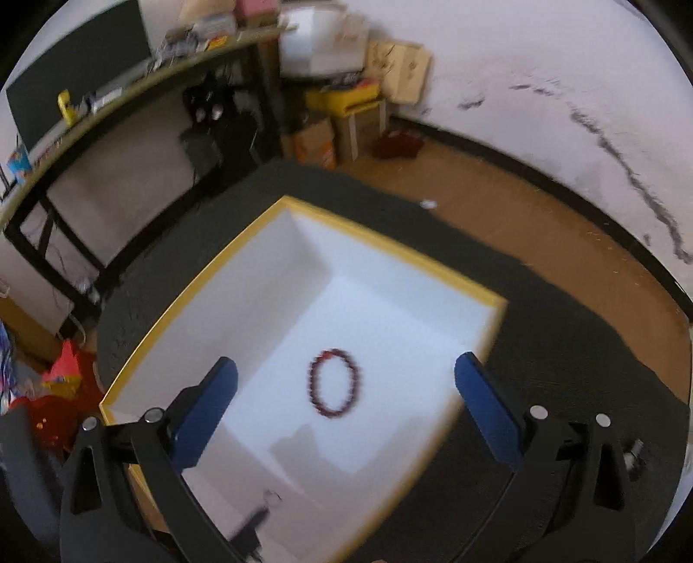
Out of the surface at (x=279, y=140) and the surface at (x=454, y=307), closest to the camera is the surface at (x=454, y=307).
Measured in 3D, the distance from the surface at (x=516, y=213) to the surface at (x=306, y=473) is 1247 mm.
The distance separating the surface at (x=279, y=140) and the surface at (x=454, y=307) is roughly 873 mm.
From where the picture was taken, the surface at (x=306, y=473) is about 215 mm away.
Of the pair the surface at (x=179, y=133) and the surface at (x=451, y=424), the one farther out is the surface at (x=179, y=133).
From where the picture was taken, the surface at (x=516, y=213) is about 1013 mm away.
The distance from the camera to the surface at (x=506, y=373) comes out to 252 mm.
